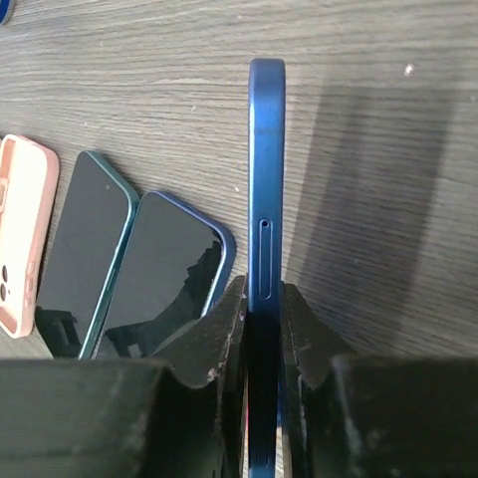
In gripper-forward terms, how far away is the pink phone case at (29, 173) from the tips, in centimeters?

16.9 cm

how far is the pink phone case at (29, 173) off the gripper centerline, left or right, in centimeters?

18.7 cm to the left

